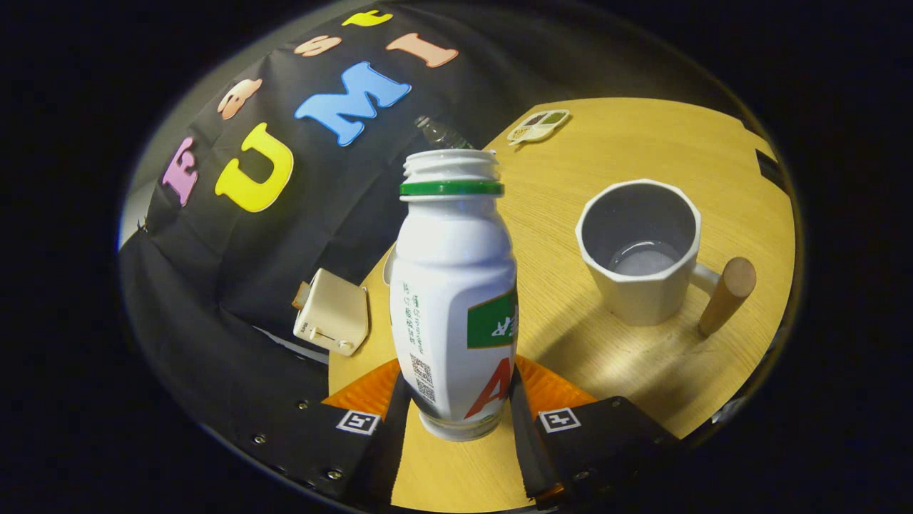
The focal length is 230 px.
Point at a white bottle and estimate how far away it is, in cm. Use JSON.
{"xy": [454, 285], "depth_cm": 7.3}
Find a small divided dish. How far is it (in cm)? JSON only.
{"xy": [538, 125], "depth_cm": 49.7}
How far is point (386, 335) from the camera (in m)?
0.430
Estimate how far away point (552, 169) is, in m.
0.366
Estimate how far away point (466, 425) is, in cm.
9.9
